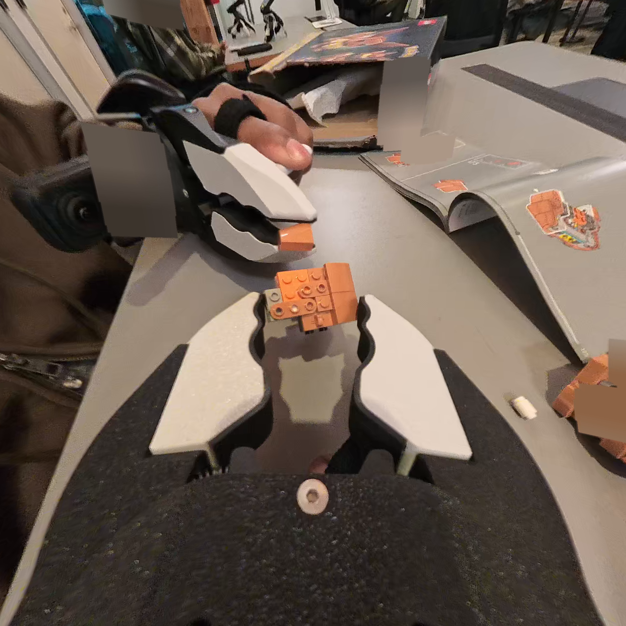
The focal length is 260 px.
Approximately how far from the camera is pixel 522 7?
1.521 meters

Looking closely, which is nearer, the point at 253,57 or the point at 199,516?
the point at 199,516

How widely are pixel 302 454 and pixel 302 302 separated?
0.301 ft

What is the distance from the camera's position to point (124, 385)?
196 millimetres

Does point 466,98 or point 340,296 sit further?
point 466,98

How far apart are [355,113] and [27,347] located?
528mm

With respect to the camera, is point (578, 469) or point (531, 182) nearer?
point (578, 469)

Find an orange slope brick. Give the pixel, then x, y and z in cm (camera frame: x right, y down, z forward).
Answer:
(296, 237), at (-0.8, -3.7, 12.7)

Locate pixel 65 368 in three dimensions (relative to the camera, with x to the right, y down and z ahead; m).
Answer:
(-0.189, 0.042, 0.200)

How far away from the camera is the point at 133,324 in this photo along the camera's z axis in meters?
0.232

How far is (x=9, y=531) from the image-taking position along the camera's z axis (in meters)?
0.147

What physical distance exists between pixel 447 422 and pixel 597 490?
0.441 ft

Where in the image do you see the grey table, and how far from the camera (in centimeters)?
(389,237), 25.8 centimeters

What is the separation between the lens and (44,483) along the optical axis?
0.548 ft

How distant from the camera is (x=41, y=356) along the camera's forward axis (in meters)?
0.193

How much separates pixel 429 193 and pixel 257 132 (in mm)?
197

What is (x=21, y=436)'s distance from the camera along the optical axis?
0.167m

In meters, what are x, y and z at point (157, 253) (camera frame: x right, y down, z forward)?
(-0.170, -0.065, 0.289)

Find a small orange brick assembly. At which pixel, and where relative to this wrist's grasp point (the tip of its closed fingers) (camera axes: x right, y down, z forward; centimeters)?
(315,294), offset (0.1, -0.1, -1.0)

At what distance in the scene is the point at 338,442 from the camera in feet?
0.512

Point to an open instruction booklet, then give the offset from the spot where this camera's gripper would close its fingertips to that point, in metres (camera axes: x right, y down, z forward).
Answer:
[508,203], offset (0.143, -0.072, 0.048)
